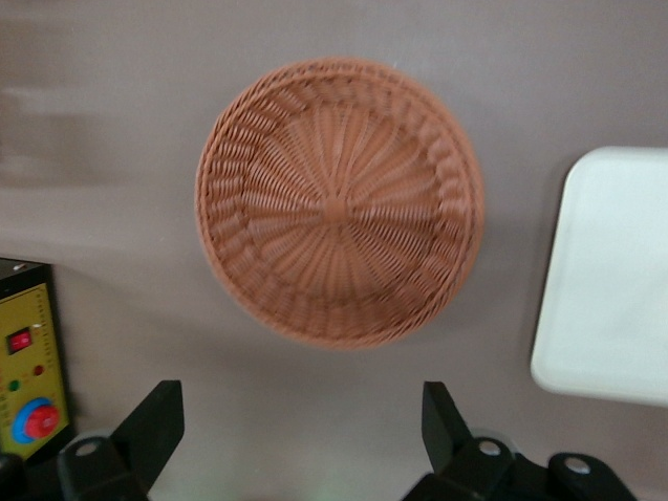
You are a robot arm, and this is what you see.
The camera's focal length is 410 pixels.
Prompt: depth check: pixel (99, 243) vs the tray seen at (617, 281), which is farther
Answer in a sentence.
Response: Pixel (99, 243), it's more distant.

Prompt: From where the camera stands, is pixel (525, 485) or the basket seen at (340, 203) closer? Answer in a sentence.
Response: It looks like pixel (525, 485) is nearer.

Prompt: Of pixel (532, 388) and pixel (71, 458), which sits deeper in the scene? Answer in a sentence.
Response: My answer is pixel (532, 388).

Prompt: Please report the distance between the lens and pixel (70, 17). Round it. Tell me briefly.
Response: Estimated at 46 cm.

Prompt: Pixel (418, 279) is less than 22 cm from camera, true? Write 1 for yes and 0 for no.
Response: 0

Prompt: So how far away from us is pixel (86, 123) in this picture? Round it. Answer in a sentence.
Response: The camera is 49 cm from pixel (86, 123).

